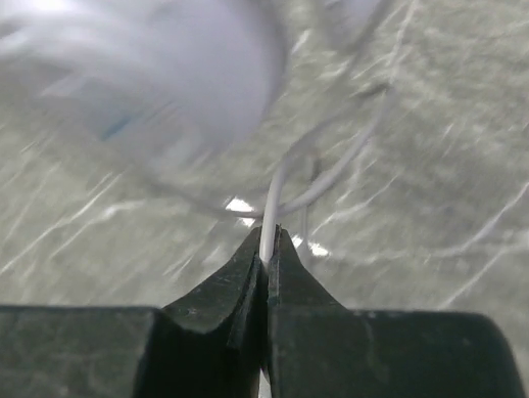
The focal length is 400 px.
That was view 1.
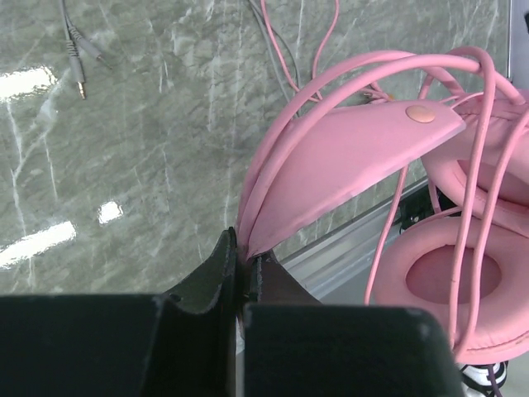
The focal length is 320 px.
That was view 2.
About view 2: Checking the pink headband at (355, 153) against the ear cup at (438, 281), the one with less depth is the pink headband.
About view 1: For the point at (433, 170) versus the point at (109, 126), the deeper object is the point at (433, 170).
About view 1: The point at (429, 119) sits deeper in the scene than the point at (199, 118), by 0.216 m.
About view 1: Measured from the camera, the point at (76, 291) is 0.402 m away.
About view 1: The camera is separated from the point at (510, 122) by 0.316 m.
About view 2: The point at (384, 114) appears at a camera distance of 0.132 m.
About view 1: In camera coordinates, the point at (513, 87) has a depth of 0.326 m.
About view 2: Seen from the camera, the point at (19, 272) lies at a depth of 0.301 m.
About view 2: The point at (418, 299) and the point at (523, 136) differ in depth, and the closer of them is the point at (523, 136).
